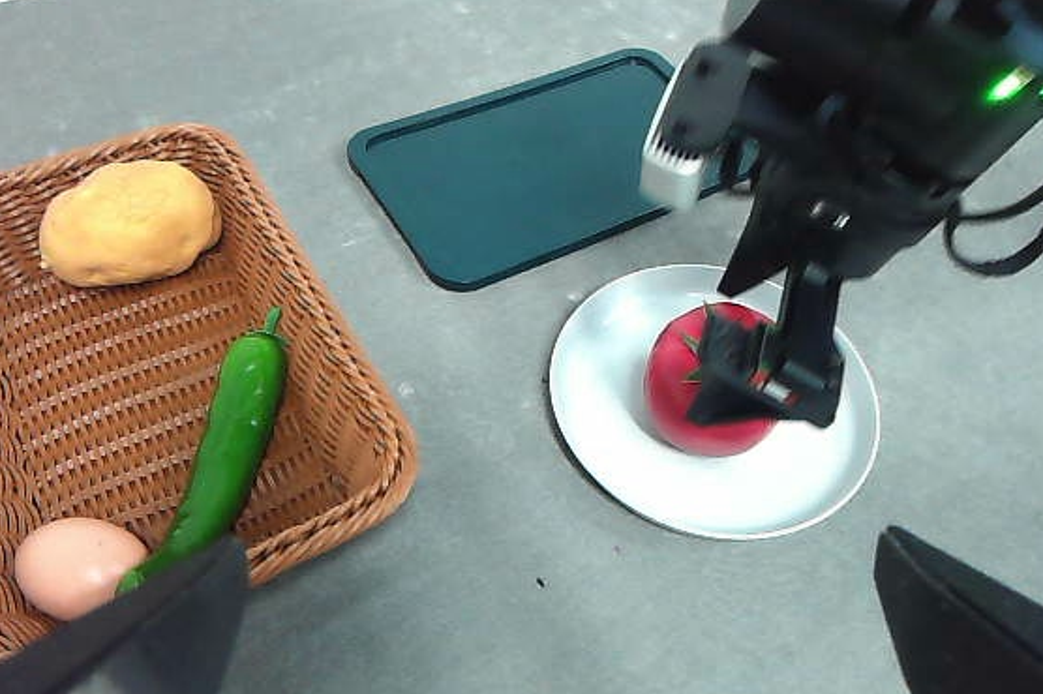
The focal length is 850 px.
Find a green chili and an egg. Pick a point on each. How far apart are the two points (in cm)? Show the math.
Green chili: at (229, 436), depth ~ 41.3 cm
Egg: at (74, 561), depth ~ 36.1 cm
Difference across the image ~ 6.6 cm
Depth difference = 41.3 - 36.1 = 5.2 cm
Total distance = sqrt(difference across the image**2 + depth difference**2) = sqrt(6.6**2 + 5.2**2) = 8.4 cm
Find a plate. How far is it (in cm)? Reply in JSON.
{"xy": [805, 484], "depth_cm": 46.1}
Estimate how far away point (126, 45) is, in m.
0.65
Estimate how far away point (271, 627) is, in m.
0.40
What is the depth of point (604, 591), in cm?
42.1
